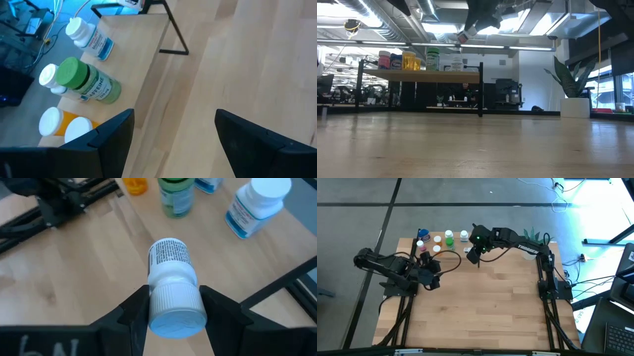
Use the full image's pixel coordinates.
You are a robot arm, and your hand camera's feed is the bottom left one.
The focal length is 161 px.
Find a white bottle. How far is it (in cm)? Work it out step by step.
Position in the image: (169, 256)
Endpoints: (149, 288), (198, 287)
Size in the image = sqrt((198 - 149)^2 + (288 - 287)^2) = 49 px
Physical size: about 3.0 cm
Depth = focal length * physical size / size in the image = 161 * 3.0 / 49 = 9.9 cm
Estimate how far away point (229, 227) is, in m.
0.24
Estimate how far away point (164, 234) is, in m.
0.25
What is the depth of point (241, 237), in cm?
23.1
